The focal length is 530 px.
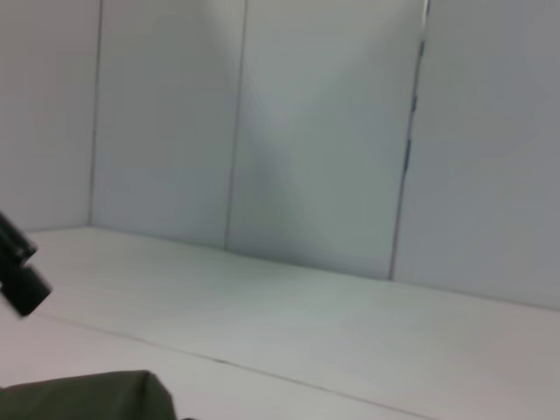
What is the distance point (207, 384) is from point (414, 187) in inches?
23.52

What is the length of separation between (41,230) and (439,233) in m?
0.829

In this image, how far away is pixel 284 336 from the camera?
2.187ft

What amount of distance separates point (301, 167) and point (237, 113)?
6.90 inches

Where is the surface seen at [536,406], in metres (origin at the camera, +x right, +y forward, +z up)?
(0.253, 0.538, -0.195)

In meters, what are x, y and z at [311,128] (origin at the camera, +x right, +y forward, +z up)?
(0.052, 1.026, 0.164)

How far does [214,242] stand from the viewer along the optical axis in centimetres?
112.5

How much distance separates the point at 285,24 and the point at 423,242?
0.492 m

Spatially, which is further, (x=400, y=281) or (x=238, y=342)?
(x=400, y=281)

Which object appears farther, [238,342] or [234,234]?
[234,234]

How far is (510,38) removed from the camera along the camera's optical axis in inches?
35.51

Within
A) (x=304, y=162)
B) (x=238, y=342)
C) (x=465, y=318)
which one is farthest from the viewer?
(x=304, y=162)

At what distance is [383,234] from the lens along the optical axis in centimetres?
99.8

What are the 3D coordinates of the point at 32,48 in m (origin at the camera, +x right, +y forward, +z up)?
(-0.498, 1.057, 0.324)

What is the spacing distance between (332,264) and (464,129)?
0.346 m

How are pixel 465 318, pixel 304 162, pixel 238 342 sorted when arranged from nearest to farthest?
pixel 238 342 < pixel 465 318 < pixel 304 162

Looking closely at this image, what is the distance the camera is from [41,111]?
110.0 cm

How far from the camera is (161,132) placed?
114.4cm

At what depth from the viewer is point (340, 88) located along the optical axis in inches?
39.36

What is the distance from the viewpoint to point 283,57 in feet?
3.387

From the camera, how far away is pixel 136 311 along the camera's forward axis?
71.3 centimetres

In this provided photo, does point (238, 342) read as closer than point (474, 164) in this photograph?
Yes

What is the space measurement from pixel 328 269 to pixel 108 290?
0.428 m
